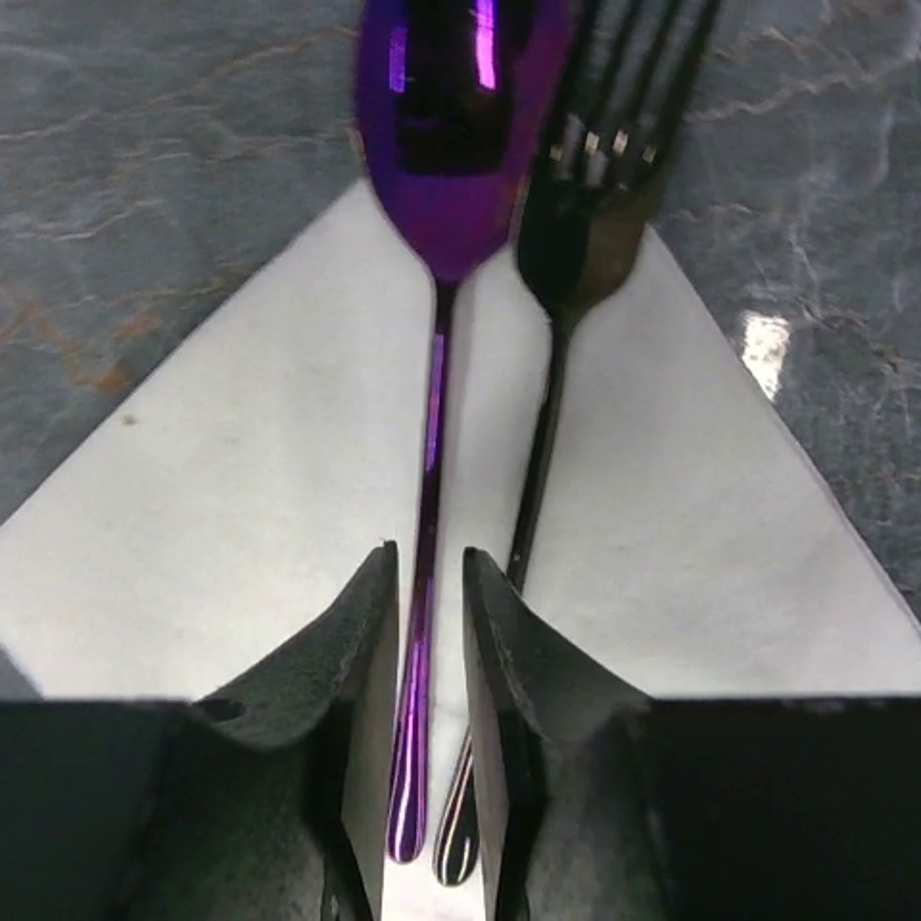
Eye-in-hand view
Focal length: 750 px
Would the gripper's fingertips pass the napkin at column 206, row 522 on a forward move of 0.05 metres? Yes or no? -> yes
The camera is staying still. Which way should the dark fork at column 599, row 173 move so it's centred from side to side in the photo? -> left
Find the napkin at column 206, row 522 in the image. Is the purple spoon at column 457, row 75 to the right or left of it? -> right
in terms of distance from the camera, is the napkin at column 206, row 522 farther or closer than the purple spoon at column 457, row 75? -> farther
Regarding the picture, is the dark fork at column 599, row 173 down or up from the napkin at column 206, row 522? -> up
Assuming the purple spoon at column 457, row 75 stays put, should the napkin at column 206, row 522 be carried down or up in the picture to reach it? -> up
